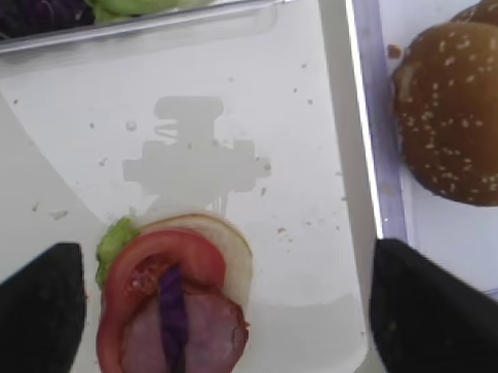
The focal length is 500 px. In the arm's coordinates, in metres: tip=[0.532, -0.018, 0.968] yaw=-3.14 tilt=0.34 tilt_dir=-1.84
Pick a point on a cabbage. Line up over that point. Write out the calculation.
Cabbage: at (170, 332)
Where the gripper would land: (195, 195)
Gap right in the image ≈ -0.015 m
Gap up in the image ≈ -0.065 m
Image right, in the arm's axes = (cos(yaw), sin(yaw)) = (cos(-3.14), sin(-3.14)) = (-1.000, -0.002)
Image up, in the arm's axes = (-sin(yaw), cos(yaw)) = (0.002, -1.000)
Move = gap right × image right + gap up × image up = -0.015 × (-1.000, -0.002) + (-0.065) × (0.002, -1.000) = (0.015, 0.065) m
Goal = tip + move = (0.532, -0.018) + (0.015, 0.065) = (0.547, 0.047) m
Distance to move = √(0.015² + 0.065²) = 0.067 m
Lined up before moving (within 0.02 m)? 0.067 ≥ 0.02, so no
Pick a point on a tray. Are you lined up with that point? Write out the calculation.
Tray: at (327, 277)
Where the gripper would land: (195, 195)
Gap right in the image ≈ 0.077 m
Gap up in the image ≈ -0.051 m
Image right, in the arm's axes = (cos(yaw), sin(yaw)) = (cos(-3.14), sin(-3.14)) = (-1.000, -0.002)
Image up, in the arm's axes = (-sin(yaw), cos(yaw)) = (0.002, -1.000)
Move = gap right × image right + gap up × image up = 0.077 × (-1.000, -0.002) + (-0.051) × (0.002, -1.000) = (-0.077, 0.051) m
Goal = tip + move = (0.532, -0.018) + (-0.077, 0.051) = (0.455, 0.033) m
Distance to move = √((-0.077)² + 0.051²) = 0.092 m
Lined up (within 0.02 m)? 0.092 ≥ 0.02, so no
